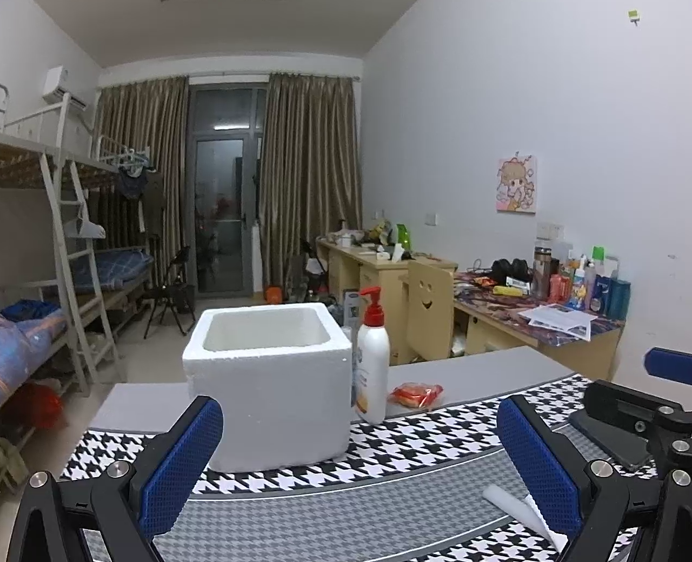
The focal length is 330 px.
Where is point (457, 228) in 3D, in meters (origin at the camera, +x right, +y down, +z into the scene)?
(0.739, -0.357, 2.115)

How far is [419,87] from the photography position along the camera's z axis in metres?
2.435

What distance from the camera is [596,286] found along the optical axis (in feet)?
3.404

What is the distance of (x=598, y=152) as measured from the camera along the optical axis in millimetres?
1022

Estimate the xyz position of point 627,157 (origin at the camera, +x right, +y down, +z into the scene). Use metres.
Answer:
(1.089, -0.509, 0.884)

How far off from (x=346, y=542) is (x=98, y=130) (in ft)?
14.861

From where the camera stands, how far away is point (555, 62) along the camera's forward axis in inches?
44.10

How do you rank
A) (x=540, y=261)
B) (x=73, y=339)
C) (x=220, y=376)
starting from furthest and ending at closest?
(x=73, y=339)
(x=540, y=261)
(x=220, y=376)

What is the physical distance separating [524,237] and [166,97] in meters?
3.928

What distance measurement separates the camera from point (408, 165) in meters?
2.741

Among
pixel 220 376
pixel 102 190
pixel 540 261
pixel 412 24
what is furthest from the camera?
pixel 102 190

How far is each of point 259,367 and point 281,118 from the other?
3.869 metres

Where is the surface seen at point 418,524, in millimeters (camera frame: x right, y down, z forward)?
(73, 249, 269)

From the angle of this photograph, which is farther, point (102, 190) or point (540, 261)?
point (102, 190)

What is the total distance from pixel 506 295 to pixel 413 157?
1.788 meters

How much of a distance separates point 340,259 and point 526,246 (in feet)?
5.568

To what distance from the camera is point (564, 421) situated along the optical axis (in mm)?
421

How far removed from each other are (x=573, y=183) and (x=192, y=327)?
3116 millimetres

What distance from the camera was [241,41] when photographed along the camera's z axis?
118.60 inches

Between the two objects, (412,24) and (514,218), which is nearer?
(514,218)

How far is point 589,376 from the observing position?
3.080 feet

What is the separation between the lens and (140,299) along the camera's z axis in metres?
3.034

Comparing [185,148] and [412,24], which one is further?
[185,148]
